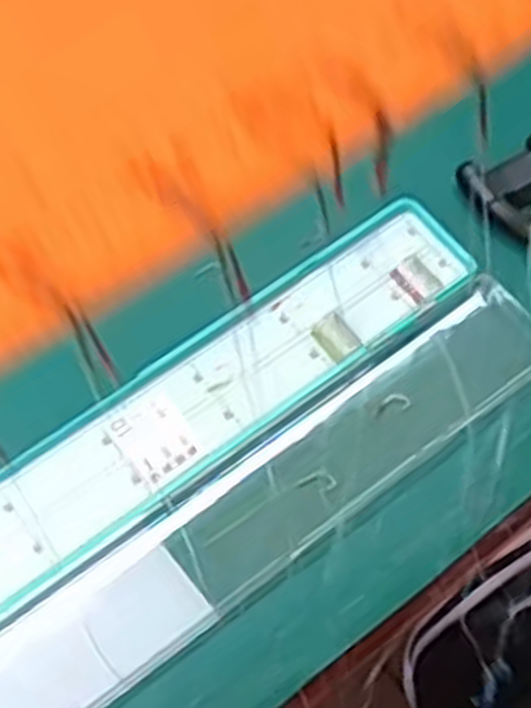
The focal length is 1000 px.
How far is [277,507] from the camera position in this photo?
0.438 m

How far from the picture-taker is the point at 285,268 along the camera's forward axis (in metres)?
0.507

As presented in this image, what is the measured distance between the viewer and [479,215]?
51.0cm

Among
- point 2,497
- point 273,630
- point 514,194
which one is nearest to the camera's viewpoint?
point 273,630

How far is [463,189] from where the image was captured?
1.688ft

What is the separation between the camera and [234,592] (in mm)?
424

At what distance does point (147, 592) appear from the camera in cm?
42.4

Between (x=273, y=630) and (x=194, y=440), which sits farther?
(x=194, y=440)

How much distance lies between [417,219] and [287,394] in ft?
0.372

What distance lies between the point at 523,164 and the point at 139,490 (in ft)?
0.824

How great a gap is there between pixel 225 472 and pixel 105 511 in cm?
5.4

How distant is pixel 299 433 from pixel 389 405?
0.043 m

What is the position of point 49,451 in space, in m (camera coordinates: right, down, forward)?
(-0.095, 0.044, 0.459)

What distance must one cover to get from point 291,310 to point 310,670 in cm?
17.3

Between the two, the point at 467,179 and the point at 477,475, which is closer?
the point at 477,475

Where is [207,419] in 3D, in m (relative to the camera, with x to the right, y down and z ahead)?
(-0.026, 0.030, 0.462)

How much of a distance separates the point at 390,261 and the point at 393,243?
0.011 metres

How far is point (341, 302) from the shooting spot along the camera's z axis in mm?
487

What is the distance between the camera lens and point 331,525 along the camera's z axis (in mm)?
430

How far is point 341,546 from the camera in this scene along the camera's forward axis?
0.426m

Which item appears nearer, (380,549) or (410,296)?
(380,549)

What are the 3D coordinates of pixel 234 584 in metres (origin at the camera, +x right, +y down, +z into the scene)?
(-0.014, 0.098, 0.425)

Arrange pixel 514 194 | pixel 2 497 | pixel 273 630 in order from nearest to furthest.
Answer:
pixel 273 630 < pixel 2 497 < pixel 514 194
